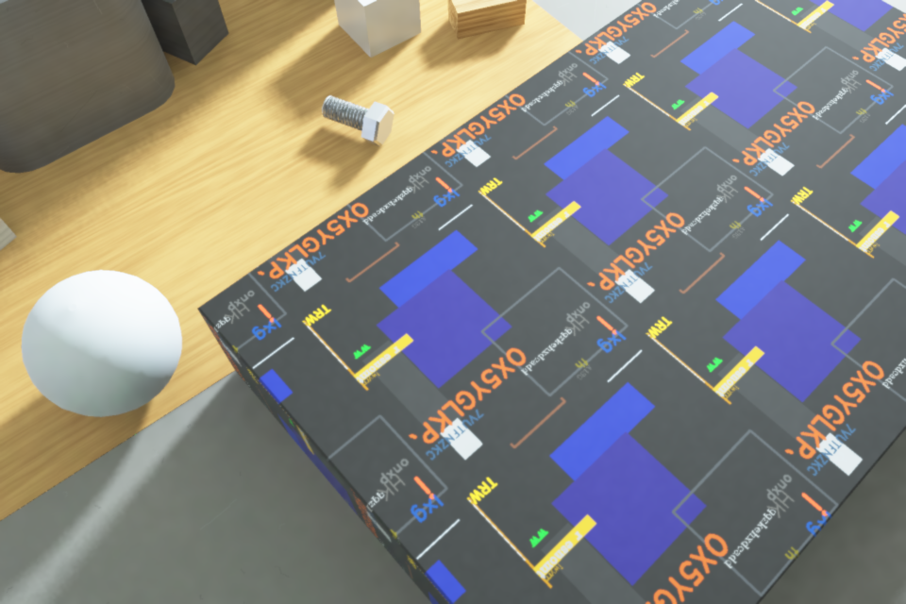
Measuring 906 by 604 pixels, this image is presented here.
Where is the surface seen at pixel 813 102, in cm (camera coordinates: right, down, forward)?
(15.5, -8.5, 32.4)

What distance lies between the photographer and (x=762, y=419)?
0.25 meters

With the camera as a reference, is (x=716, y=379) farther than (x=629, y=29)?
No

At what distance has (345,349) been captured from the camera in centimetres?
26.7

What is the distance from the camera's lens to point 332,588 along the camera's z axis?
27.9cm

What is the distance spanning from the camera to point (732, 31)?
34.6 cm

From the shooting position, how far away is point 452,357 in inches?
10.42

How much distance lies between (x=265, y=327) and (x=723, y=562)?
0.17 meters

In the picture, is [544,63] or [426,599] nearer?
[426,599]

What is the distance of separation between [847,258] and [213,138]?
0.30 m

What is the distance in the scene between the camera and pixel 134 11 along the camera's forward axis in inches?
14.13

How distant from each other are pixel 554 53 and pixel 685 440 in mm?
250

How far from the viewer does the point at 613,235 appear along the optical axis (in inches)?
11.42

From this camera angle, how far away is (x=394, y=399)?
0.26 metres

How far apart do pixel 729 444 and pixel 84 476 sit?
0.801 ft

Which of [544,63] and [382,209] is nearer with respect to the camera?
[382,209]

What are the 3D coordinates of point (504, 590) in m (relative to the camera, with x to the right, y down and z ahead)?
(0.015, 0.086, 0.226)

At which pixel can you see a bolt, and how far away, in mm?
[360, 118], 378 mm
